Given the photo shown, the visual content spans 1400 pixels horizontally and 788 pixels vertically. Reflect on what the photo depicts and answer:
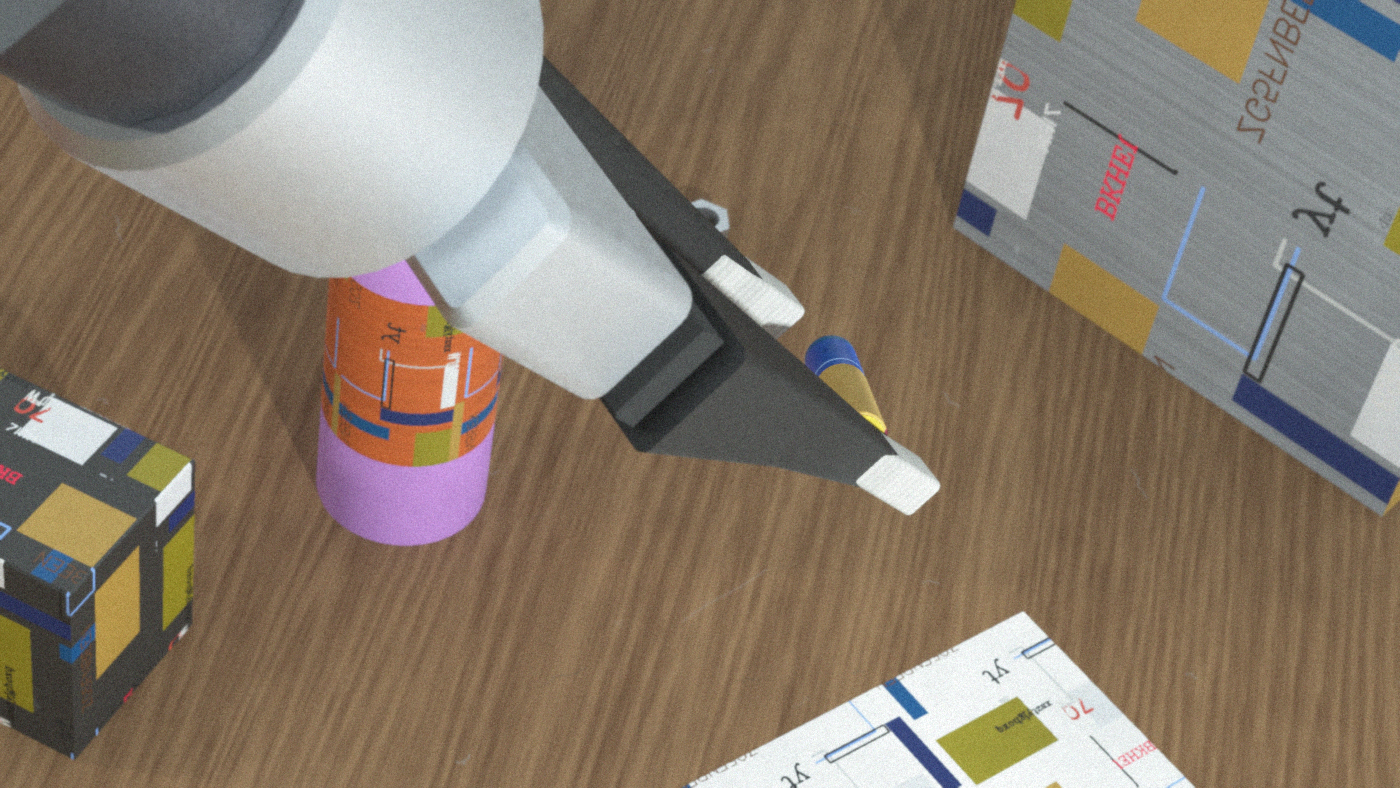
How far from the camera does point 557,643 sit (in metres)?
0.923

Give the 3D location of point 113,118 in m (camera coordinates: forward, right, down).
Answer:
(0.352, -0.076, -0.036)

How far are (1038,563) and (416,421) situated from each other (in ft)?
0.776

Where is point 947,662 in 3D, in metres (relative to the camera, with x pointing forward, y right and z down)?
(0.942, 0.086, 0.093)

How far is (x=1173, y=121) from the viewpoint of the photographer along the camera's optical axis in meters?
1.002

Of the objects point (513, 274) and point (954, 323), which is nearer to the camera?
point (513, 274)

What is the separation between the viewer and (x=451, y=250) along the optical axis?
0.387 metres

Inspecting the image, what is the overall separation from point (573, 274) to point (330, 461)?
559mm

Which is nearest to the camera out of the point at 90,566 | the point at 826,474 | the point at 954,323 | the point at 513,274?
the point at 513,274

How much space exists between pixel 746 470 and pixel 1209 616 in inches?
6.87

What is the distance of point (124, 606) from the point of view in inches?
33.30

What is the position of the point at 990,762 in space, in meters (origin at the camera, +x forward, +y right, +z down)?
(0.914, 0.098, 0.124)

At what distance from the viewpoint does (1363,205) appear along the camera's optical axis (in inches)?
37.84

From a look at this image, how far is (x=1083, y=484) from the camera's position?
3.326 feet

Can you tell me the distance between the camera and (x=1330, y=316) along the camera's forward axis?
99.5 centimetres

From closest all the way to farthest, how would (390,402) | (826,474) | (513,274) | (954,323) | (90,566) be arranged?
(513,274), (826,474), (90,566), (390,402), (954,323)

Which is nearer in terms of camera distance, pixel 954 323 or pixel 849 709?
pixel 849 709

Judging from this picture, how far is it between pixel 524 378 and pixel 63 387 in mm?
167

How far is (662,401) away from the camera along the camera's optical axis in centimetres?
41.8

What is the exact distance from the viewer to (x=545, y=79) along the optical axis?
1.486 feet

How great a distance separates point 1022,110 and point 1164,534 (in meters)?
0.175

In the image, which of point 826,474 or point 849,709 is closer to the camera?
point 826,474

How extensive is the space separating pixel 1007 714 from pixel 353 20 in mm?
620
